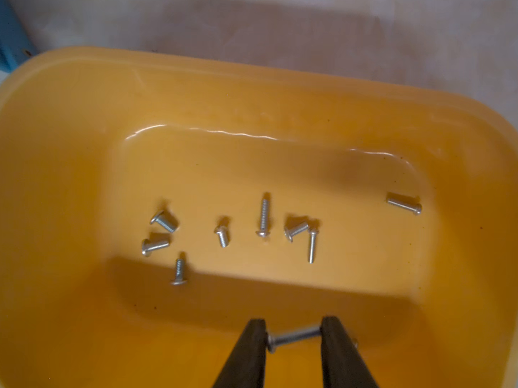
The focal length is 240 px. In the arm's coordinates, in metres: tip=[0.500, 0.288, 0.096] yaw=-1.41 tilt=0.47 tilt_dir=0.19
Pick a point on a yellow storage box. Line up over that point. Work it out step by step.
Yellow storage box: pixel (56, 74)
Going straight down, the gripper lands at: (292, 278)
Gap right in the image: about -0.102 m
Gap up in the image: about 0.101 m
Image right, in the arm's axes = (cos(yaw), sin(yaw)) = (cos(-1.41), sin(-1.41)) = (0.160, -0.987)
Image up, in the arm's axes = (-sin(yaw), cos(yaw)) = (0.987, 0.160)
Move = gap right * image right + gap up * image up = -0.102 * (0.160, -0.987) + 0.101 * (0.987, 0.160) = (0.083, 0.117) m
New position = tip + move = (0.500, 0.288) + (0.083, 0.117) = (0.583, 0.405) m
Distance to move = sqrt(0.083^2 + 0.117^2) = 0.143 m
Lined up before the move (within 0.02 m)? 0.143 >= 0.02, so no
